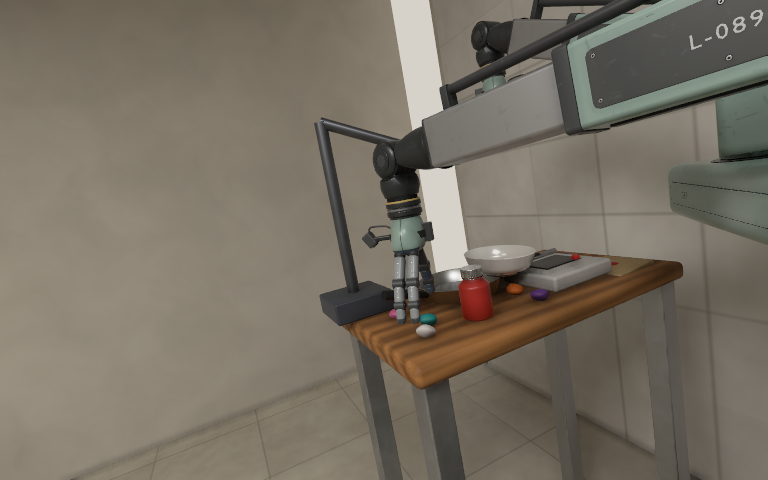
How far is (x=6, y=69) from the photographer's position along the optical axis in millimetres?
1714

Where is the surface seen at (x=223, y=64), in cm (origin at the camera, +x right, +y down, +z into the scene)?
(-87.8, -96.1, 207.5)

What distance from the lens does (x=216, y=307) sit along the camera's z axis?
6.953 feet

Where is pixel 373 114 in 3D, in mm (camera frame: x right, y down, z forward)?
(-68, -810, 2447)

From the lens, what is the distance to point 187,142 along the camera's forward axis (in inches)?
79.62

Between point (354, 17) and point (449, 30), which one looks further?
point (354, 17)

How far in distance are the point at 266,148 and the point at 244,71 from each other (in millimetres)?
432

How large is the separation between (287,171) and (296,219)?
0.288 meters

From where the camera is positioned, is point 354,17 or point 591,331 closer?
point 591,331

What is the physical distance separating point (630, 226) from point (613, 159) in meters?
0.235

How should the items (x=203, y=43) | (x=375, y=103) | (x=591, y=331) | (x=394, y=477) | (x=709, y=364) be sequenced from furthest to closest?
1. (x=375, y=103)
2. (x=203, y=43)
3. (x=591, y=331)
4. (x=709, y=364)
5. (x=394, y=477)

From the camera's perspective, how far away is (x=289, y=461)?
5.638 feet

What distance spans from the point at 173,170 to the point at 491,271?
1840mm

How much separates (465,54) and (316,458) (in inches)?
78.99

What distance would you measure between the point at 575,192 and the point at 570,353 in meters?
0.707

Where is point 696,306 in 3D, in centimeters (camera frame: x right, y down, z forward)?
(95.3, 20.3, 115.6)

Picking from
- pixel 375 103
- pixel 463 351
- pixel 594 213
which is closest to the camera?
pixel 463 351

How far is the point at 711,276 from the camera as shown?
1103 mm

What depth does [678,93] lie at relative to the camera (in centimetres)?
31.5

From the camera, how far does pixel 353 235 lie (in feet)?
7.973

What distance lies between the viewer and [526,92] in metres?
0.415

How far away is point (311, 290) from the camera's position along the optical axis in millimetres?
2335

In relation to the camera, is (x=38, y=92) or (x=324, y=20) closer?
(x=38, y=92)
